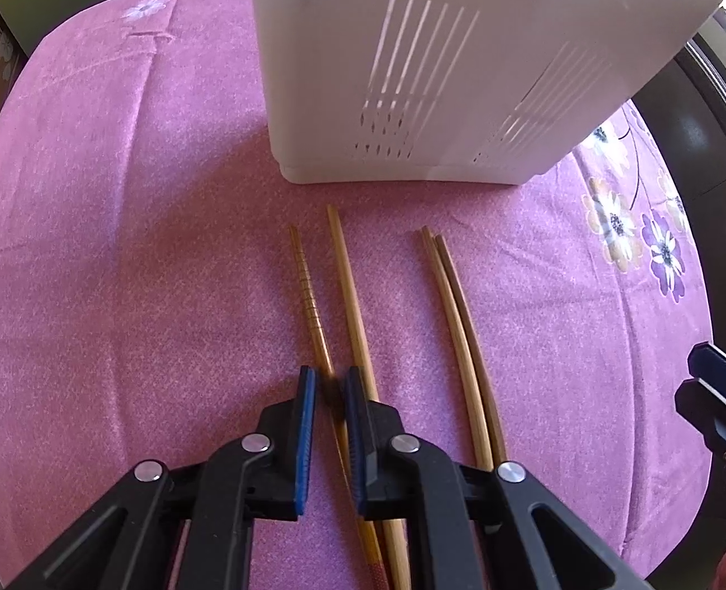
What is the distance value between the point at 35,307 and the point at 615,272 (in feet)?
1.057

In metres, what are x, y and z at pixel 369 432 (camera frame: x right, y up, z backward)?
(0.002, -0.036, -0.085)

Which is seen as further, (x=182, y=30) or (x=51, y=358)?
(x=182, y=30)

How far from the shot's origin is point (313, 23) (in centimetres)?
6.2

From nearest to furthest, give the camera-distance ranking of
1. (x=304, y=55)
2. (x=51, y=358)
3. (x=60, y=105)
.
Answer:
(x=304, y=55) → (x=51, y=358) → (x=60, y=105)

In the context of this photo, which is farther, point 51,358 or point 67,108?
point 67,108

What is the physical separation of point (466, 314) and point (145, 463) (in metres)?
0.130

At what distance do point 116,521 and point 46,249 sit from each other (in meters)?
0.147

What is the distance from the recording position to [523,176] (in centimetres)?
15.5

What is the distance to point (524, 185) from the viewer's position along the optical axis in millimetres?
170

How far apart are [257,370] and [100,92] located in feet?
0.659

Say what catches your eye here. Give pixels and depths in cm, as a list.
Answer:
- white slotted utensil holder (442, 51): 7.5 cm
- ridged chopstick (306, 285): 13.6 cm
- plain chopstick (351, 296): 13.7 cm
- bench (107, 263): 12.3 cm

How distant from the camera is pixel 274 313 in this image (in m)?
0.132

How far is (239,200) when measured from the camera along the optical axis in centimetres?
13.9

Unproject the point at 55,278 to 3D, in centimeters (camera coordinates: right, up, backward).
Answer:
(-14.6, 0.8, -11.5)

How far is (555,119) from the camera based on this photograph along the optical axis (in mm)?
105

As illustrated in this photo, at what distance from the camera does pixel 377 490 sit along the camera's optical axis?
6.9 cm

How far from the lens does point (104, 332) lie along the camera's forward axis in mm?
116
